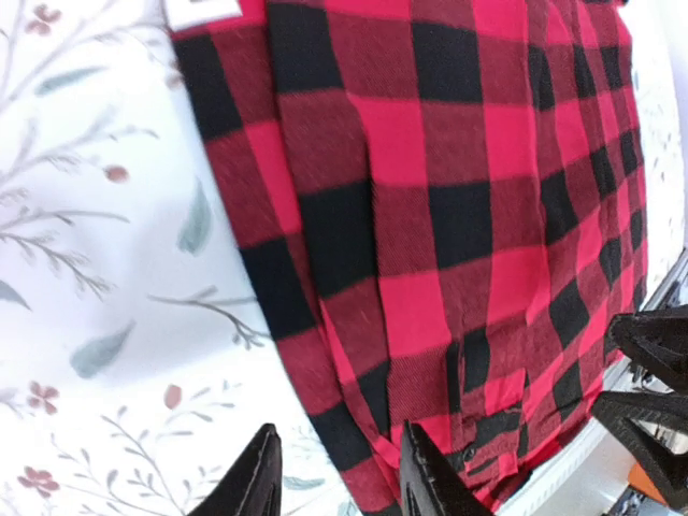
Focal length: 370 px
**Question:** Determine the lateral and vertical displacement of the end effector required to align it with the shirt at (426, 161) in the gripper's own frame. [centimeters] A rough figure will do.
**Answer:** 4 centimeters to the right; 6 centimeters up

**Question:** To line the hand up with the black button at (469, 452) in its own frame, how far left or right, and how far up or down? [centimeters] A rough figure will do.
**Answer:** 7 centimeters to the right; 9 centimeters down

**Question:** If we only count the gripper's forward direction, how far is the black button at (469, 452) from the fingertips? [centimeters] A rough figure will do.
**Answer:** 5 centimeters

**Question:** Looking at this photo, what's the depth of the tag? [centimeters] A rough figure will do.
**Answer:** 10 centimeters

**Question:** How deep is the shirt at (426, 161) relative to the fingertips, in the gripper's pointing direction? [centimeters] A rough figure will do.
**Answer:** 9 centimeters

